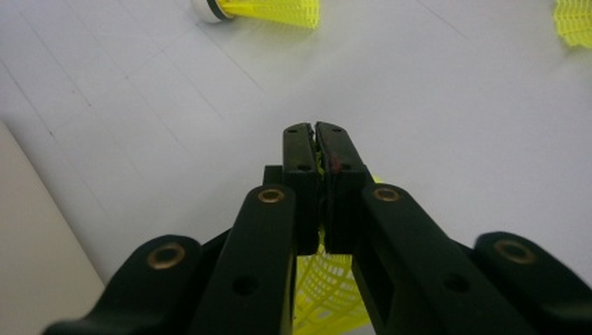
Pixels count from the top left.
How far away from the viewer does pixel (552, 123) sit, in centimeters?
The distance between the lens and pixel (552, 123) is 17.6 cm.
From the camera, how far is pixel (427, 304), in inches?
Pixel (427, 304) has a depth from the camera of 1.9 in.
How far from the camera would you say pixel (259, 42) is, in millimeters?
The camera sees pixel (259, 42) at a depth of 204 mm.
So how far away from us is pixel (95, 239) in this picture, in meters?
Along the camera's viewing axis, pixel (95, 239) is 0.175 m out.
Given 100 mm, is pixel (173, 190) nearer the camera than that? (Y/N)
N
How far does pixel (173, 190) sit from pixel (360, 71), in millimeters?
A string stretched from pixel (360, 71) to pixel (173, 190) would measure 137 mm.
